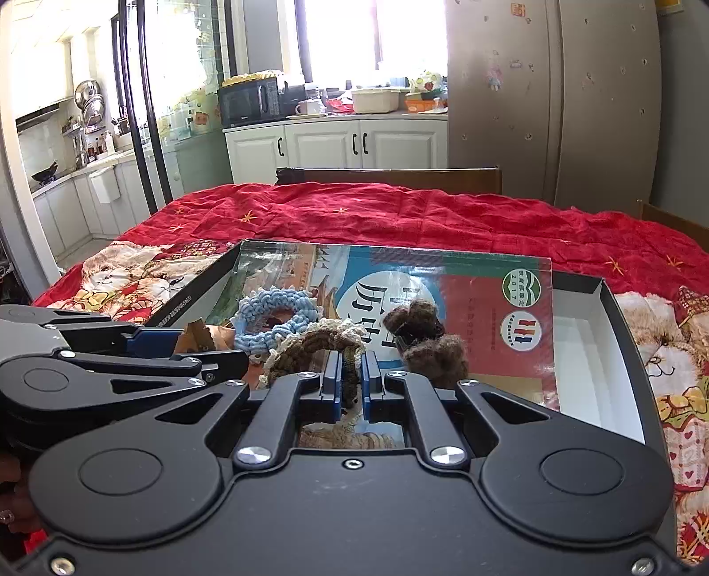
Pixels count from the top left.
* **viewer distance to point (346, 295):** 0.243m
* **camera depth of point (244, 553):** 0.032m
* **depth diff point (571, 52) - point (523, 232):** 0.412m
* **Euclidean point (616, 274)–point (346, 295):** 0.276m
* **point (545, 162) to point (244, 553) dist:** 1.330m
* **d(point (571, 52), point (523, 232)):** 1.032m
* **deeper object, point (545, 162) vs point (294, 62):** Point (294, 62)
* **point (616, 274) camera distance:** 0.259m
